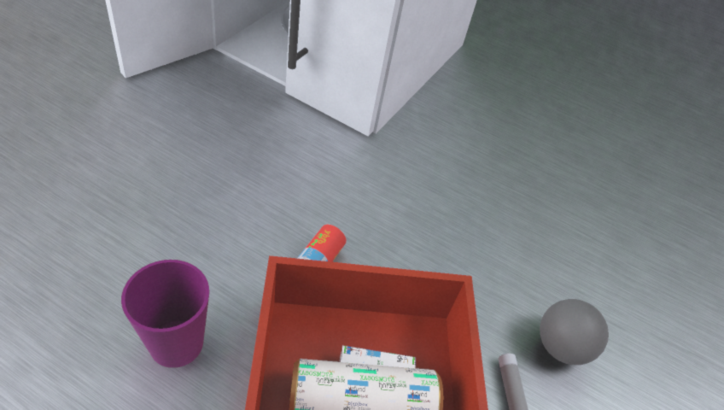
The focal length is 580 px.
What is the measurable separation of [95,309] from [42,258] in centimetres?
8.9

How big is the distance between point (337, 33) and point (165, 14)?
9.78 inches

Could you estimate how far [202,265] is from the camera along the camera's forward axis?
2.045 feet

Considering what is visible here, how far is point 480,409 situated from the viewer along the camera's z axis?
1.582ft

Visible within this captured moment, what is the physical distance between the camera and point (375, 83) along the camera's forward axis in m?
0.726

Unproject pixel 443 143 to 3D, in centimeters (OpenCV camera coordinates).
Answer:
(11.4, -8.5, 80.7)

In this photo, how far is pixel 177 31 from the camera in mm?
807

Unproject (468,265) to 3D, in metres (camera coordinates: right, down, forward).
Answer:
(0.124, 0.070, 0.674)

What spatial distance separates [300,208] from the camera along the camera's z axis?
69.4 cm

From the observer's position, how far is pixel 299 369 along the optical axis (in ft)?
1.653

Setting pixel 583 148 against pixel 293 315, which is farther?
pixel 583 148

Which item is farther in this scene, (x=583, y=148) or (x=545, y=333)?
(x=583, y=148)

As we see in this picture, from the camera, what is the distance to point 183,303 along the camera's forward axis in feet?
1.817

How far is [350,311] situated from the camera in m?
0.609

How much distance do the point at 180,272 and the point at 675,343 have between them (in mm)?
537

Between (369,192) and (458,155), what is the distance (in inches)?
5.96

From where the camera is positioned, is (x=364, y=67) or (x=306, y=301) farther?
(x=364, y=67)

